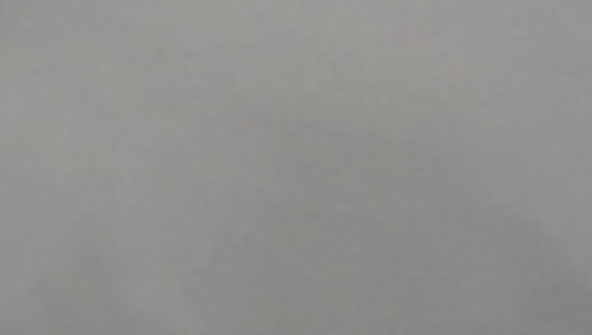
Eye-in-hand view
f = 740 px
<question>Which object has the greater depth, the surface at (x=326, y=109) or the surface at (x=573, y=309)?
[a] the surface at (x=326, y=109)
[b] the surface at (x=573, y=309)</question>
<answer>[a] the surface at (x=326, y=109)</answer>
<question>i need the depth for the surface at (x=167, y=164)
[a] 43 mm
[b] 185 mm
[c] 381 mm
[d] 89 mm</question>
<answer>[b] 185 mm</answer>
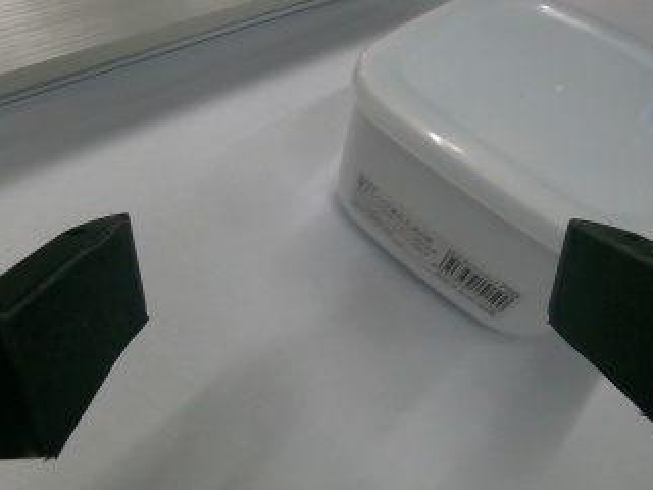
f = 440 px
<question>Which object has the greater depth, the surface at (x=615, y=327) or the surface at (x=382, y=319)?
[a] the surface at (x=382, y=319)
[b] the surface at (x=615, y=327)</question>
<answer>[a] the surface at (x=382, y=319)</answer>
<question>i need the depth for the surface at (x=533, y=272)
[a] 138 mm
[b] 235 mm</question>
<answer>[a] 138 mm</answer>
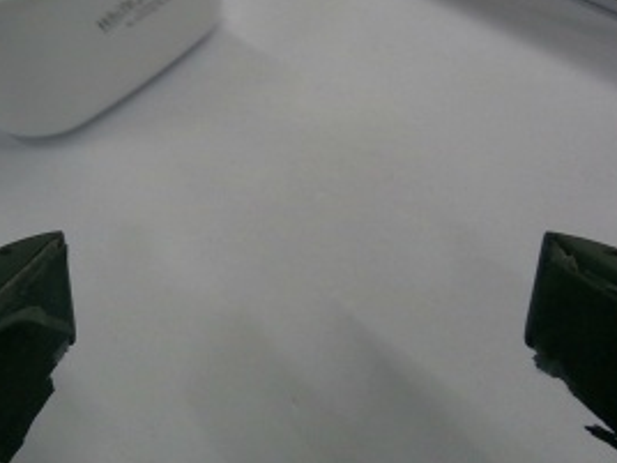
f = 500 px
<question>Which object has the greater depth, the surface at (x=259, y=1) or the surface at (x=123, y=355)?
[a] the surface at (x=123, y=355)
[b] the surface at (x=259, y=1)</question>
<answer>[b] the surface at (x=259, y=1)</answer>
<question>i need the depth for the surface at (x=316, y=348)
[a] 272 mm
[b] 68 mm
[c] 34 mm
[d] 136 mm</question>
<answer>[d] 136 mm</answer>
